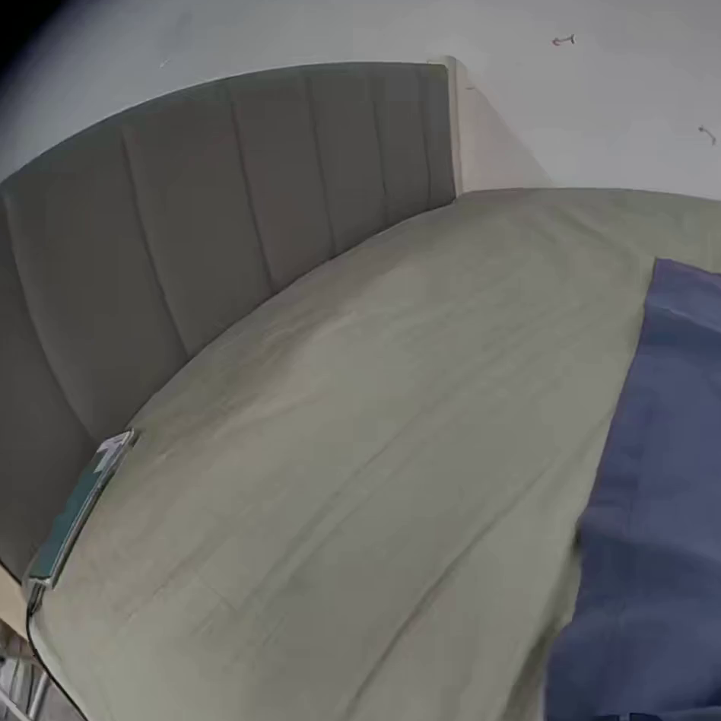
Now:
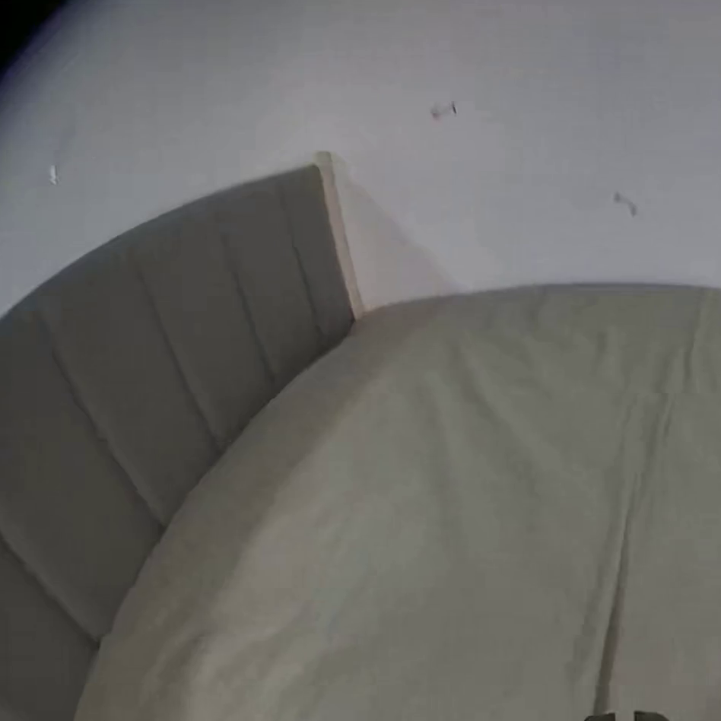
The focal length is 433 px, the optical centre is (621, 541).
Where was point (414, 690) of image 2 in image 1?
[534, 326]
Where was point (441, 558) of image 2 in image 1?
[559, 281]
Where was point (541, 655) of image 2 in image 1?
[637, 320]
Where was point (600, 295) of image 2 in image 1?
[677, 201]
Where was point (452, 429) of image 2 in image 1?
[563, 239]
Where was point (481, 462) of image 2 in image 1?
[588, 252]
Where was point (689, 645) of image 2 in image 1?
out of view
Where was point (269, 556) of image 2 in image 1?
[401, 284]
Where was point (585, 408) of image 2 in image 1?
[668, 242]
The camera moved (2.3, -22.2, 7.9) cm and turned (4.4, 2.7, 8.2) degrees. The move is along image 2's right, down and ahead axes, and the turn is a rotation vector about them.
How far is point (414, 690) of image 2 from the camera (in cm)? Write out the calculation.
In image 1: (534, 326)
Lens distortion: too large to triangulate
Depth by eye ≈ 23.6 cm
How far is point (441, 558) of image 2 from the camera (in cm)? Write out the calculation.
In image 1: (559, 281)
Lens distortion: too large to triangulate
Depth by eye ≈ 30.2 cm
